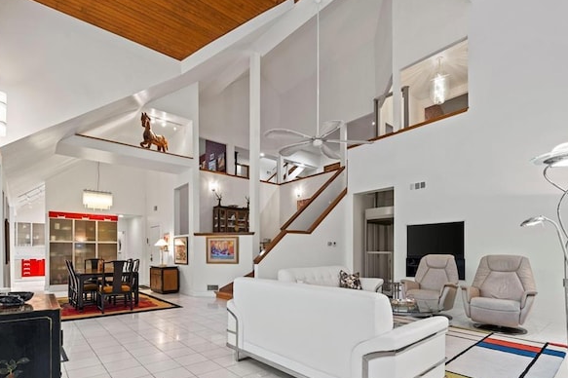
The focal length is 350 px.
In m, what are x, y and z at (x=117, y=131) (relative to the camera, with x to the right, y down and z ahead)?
(-4.90, -1.70, 10.39)

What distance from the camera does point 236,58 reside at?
31.9 ft

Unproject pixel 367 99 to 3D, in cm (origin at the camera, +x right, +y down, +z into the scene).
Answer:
(264, -280, 1098)

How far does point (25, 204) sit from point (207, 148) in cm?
801

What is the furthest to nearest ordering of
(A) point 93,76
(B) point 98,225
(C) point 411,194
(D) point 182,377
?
(B) point 98,225
(C) point 411,194
(A) point 93,76
(D) point 182,377

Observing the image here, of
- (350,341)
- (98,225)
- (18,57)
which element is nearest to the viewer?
(350,341)

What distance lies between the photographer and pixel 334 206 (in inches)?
333

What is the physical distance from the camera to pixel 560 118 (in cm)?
520

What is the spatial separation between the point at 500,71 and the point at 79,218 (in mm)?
12042

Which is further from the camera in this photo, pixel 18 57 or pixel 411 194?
pixel 411 194

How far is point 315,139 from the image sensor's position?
253 inches

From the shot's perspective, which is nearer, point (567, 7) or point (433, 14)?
point (567, 7)

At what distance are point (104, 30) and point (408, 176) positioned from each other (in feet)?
21.0

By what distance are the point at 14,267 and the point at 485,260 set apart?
15566 millimetres

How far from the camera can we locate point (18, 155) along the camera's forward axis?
5.86 meters

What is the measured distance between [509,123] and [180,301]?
7.63m

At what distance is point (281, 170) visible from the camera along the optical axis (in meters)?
12.9

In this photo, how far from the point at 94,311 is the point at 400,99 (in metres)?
8.05

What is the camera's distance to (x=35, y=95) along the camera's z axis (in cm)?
521

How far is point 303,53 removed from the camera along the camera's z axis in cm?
1165

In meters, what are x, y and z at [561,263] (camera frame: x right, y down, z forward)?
(4.11, 1.10, 5.09)

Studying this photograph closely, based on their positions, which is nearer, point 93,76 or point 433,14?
point 93,76

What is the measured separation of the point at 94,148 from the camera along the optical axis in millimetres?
7782
